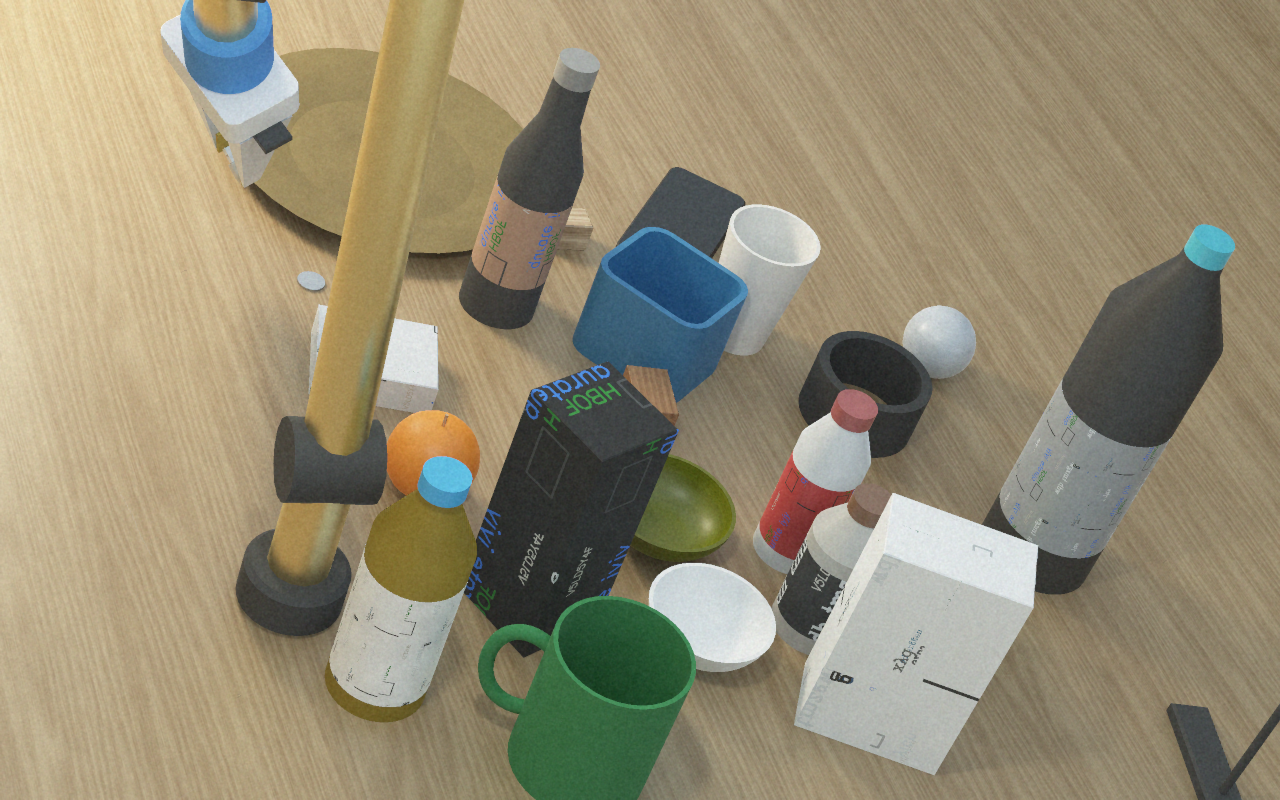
| the bottle at pixel [816, 477] to the cup at pixel [765, 269] straight line | 0.2 meters |
| the ball at pixel [940, 340] camera distance | 1.9 meters |
| the cup at pixel [765, 269] camera depth | 1.8 meters |
| the ball at pixel [940, 340] → the spot at [407, 197] length | 0.7 meters |
| depth reading for the bottle at pixel [816, 477] | 1.7 meters |
| the spot at [100, 251] distance from viewpoint | 1.8 meters |
